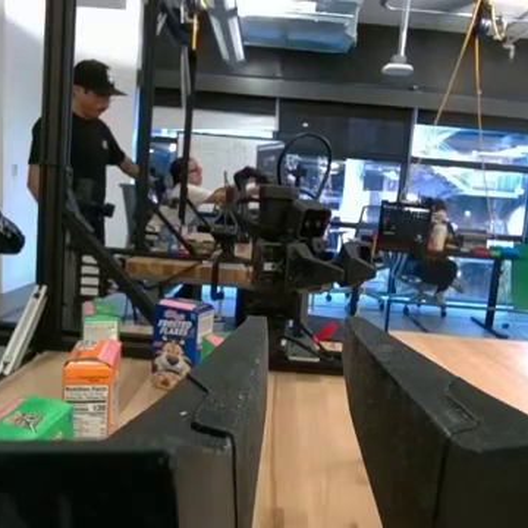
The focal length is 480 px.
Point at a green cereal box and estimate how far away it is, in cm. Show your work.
Position in the image: (101, 314)
Edge pixels: (82, 320), (119, 320)
Size in the image = 119 − 82 = 37 px
True size ≈ 4.2 cm
Depth = focal length × true size / size in the image = 480 × 4.2 / 37 = 54.5 cm
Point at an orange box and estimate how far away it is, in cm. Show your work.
Position in the image: (91, 367)
Edge pixels: (64, 387), (116, 390)
Size in the image = √((116 − 64)² + (390 − 387)²) = 52 px
True size ≈ 4.4 cm
Depth = focal length × true size / size in the image = 480 × 4.4 / 52 = 40.6 cm
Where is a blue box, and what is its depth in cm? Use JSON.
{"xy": [182, 327], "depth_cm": 64.4}
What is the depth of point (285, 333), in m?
0.787
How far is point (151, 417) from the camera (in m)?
0.064
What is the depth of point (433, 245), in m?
4.083
